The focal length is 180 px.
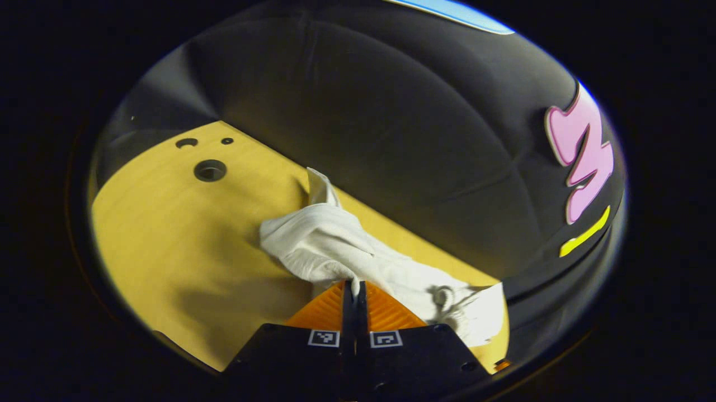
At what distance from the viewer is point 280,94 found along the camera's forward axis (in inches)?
7.38

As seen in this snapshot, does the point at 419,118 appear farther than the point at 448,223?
No

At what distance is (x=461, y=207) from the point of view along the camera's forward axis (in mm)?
254

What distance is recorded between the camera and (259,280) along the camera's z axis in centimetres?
13.9

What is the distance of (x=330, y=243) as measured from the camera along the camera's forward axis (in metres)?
0.15

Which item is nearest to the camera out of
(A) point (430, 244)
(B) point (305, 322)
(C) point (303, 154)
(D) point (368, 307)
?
(B) point (305, 322)

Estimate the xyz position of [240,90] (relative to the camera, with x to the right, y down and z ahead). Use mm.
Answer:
(-188, -208, 185)

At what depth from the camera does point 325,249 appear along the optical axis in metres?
0.15

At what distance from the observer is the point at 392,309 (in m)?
0.09

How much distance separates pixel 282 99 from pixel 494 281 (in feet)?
2.36

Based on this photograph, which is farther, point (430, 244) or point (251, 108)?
point (430, 244)

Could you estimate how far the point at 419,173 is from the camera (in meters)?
0.23

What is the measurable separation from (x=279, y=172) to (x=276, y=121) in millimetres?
95

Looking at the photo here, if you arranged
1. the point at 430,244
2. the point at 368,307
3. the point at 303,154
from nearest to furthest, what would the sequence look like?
the point at 368,307, the point at 303,154, the point at 430,244

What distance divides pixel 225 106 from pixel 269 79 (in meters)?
0.14

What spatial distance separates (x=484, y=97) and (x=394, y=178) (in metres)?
0.18

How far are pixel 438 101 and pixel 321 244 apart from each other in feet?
0.67

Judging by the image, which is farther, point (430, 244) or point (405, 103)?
point (430, 244)

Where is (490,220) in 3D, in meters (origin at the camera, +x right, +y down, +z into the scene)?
(0.232, 0.034, 0.248)

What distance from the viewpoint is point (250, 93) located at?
7.43 inches

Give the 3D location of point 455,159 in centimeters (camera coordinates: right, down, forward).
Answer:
(12.4, -6.4, 19.8)

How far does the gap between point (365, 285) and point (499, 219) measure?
0.27 meters

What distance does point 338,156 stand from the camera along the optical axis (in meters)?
0.26
